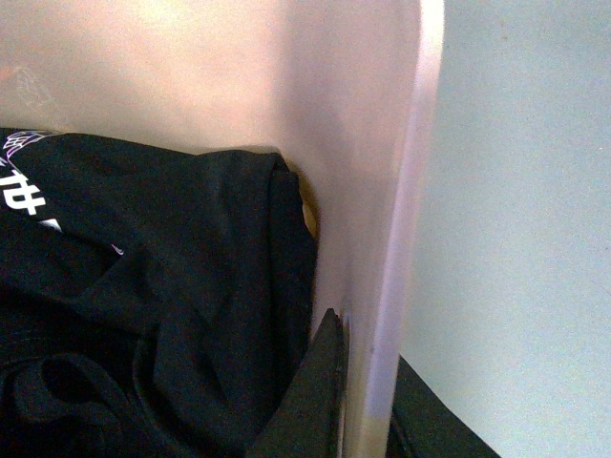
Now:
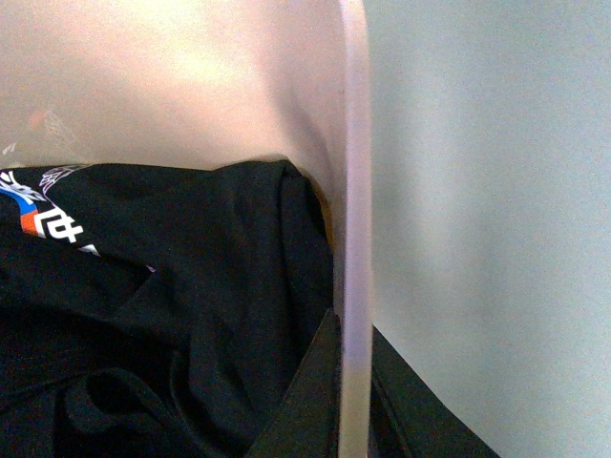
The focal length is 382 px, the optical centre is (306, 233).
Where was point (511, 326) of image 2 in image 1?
hidden
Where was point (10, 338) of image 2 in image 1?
out of view
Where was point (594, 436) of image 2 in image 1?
out of view
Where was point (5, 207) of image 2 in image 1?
out of view
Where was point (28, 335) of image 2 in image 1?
out of view
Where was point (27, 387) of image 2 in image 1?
out of view
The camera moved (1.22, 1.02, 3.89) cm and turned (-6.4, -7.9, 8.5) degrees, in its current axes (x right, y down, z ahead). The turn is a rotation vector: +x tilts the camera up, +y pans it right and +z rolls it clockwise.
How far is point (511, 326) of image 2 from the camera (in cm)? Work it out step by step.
In image 1: hidden, so can't triangulate
Estimated depth ≈ 25.9 cm
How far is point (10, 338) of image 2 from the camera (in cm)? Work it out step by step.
In image 1: out of view, so can't triangulate
Estimated depth ≈ 21.1 cm
